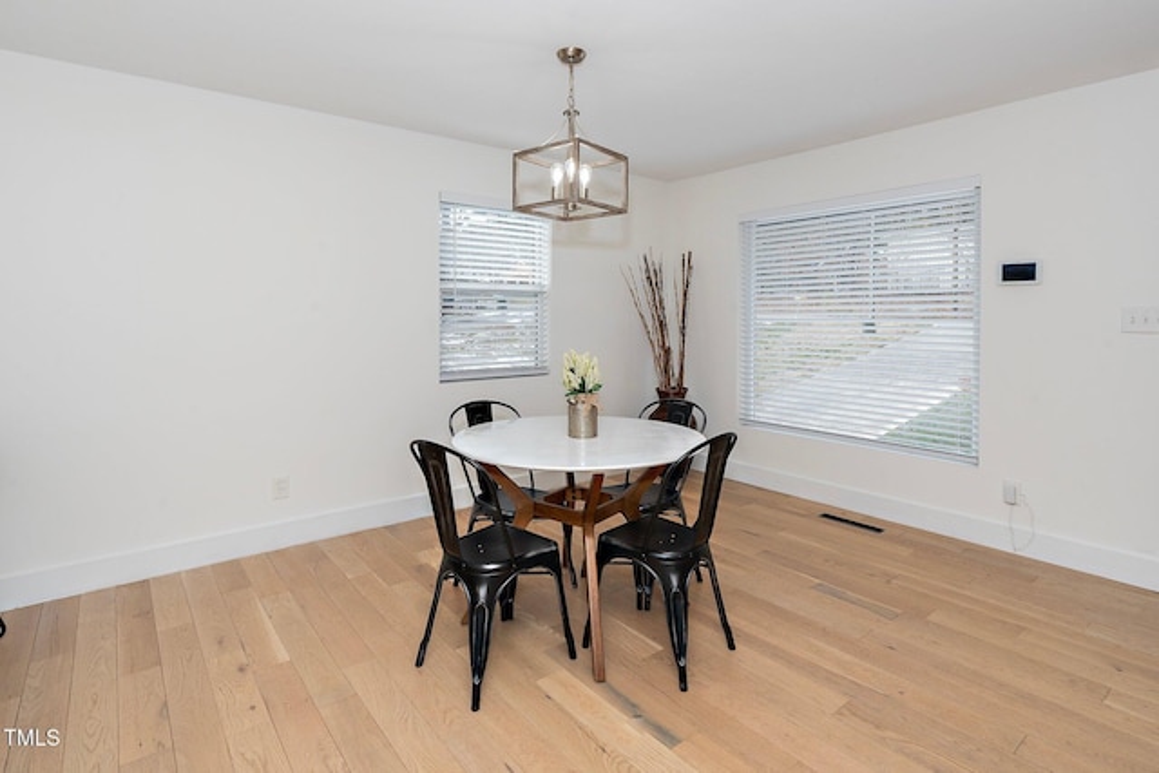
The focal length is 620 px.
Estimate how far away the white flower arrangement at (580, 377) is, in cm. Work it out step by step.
Endpoints: (572, 350), (572, 398)
Real span ≈ 20.8 cm
Span in the image = 398 − 350 = 48 px
Depth = focal length × real span / span in the image = 620 × 20.8 / 48 = 268.7 cm
